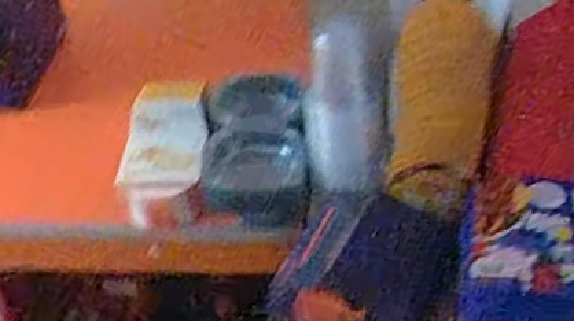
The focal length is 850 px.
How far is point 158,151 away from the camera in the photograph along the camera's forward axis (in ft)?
3.62

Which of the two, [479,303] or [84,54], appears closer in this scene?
[479,303]

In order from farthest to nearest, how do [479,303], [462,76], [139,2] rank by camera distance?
1. [139,2]
2. [462,76]
3. [479,303]

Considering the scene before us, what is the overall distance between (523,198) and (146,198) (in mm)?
465

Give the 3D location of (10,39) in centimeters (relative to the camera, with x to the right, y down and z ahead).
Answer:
(-44.6, -19.6, 138.4)

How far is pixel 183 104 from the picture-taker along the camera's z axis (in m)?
1.13

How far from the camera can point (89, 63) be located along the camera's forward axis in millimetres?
1495

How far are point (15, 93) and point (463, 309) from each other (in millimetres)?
965

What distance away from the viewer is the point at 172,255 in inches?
43.74

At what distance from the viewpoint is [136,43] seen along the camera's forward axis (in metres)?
1.46

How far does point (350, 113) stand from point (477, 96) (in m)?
0.15

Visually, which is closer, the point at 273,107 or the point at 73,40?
the point at 273,107

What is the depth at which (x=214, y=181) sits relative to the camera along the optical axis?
42.78 inches

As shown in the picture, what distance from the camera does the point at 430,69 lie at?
0.93 meters

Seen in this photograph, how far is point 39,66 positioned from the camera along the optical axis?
1.47 metres

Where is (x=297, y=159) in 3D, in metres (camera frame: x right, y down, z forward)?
(0.013, -0.001, 1.087)

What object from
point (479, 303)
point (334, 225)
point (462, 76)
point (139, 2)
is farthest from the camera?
point (139, 2)

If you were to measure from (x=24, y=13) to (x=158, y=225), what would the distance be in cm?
46.8

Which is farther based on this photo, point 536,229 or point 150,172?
point 150,172

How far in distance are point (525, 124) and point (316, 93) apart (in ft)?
0.82

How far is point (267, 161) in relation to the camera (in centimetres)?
109.1

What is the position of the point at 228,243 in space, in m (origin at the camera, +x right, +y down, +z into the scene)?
(-0.076, 0.108, 1.109)

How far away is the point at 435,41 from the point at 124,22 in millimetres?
687
